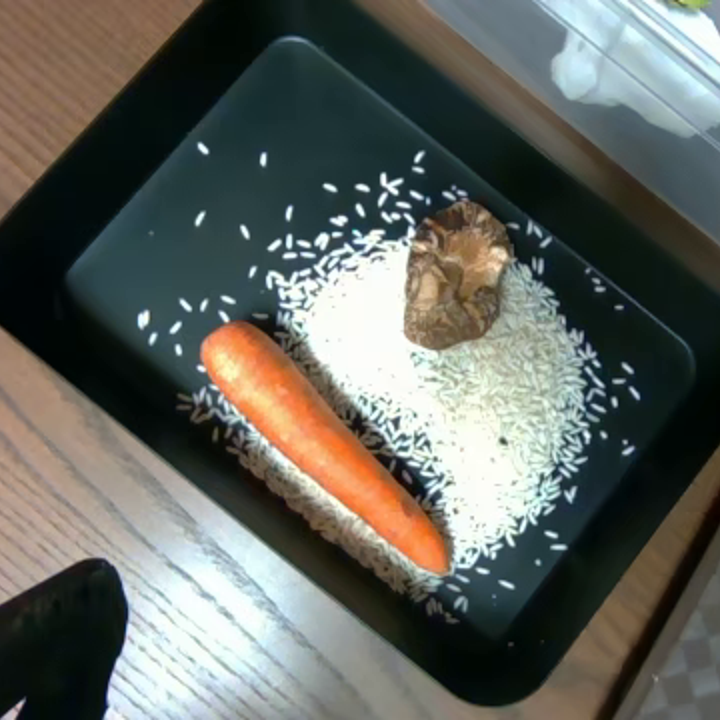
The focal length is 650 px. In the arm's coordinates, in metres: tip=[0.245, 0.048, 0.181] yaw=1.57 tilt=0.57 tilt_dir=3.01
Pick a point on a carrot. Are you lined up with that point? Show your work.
Carrot: pixel (257, 377)
Spot straight below the gripper: (395, 488)
Gap right in the image ≈ -0.055 m
Gap up in the image ≈ 0.044 m
Image right, in the arm's axes = (cos(yaw), sin(yaw)) = (cos(1.57), sin(1.57)) = (0.001, 1.000)
Image up, in the arm's axes = (-sin(yaw), cos(yaw)) = (-1.000, 0.001)
Move = gap right · image right + gap up · image up = -0.055 · (0.001, 1.000) + 0.044 · (-1.000, 0.001) = (-0.044, -0.055) m
Goal = tip + move = (0.245, 0.048) + (-0.044, -0.055) = (0.201, -0.007) m
Length of the move = √((-0.044)² + (-0.055)²) = 0.070 m
Lined up (within 0.02 m)? 0.070 ≥ 0.02, so no
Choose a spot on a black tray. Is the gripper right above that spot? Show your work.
Black tray: pixel (279, 79)
Spot straight below the gripper: (395, 488)
Gap right in the image ≈ -0.055 m
Gap up in the image ≈ 0.183 m
Image right, in the arm's axes = (cos(yaw), sin(yaw)) = (cos(1.57), sin(1.57)) = (0.001, 1.000)
Image up, in the arm's axes = (-sin(yaw), cos(yaw)) = (-1.000, 0.001)
Move = gap right · image right + gap up · image up = -0.055 · (0.001, 1.000) + 0.183 · (-1.000, 0.001) = (-0.183, -0.055) m
Goal = tip + move = (0.245, 0.048) + (-0.183, -0.055) = (0.062, -0.007) m
Length of the move = √((-0.183)² + (-0.055)²) = 0.191 m
Lined up (within 0.02 m)? 0.191 ≥ 0.02, so no
